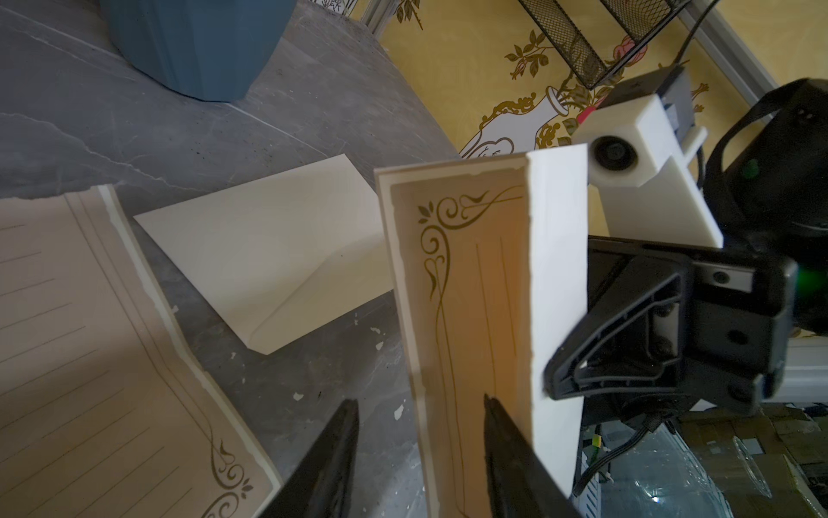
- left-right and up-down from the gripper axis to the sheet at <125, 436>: Left by 0.144 meters, down by 0.053 meters
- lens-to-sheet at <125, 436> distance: 0.142 meters
